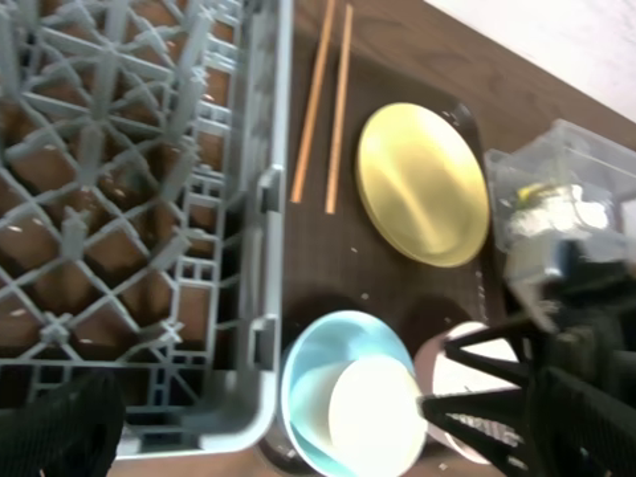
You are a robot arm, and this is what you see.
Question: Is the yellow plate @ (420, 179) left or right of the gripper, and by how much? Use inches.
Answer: right 4.4 inches

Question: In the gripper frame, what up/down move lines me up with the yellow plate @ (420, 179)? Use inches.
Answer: down 3.1 inches

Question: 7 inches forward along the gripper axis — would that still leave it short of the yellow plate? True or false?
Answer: true

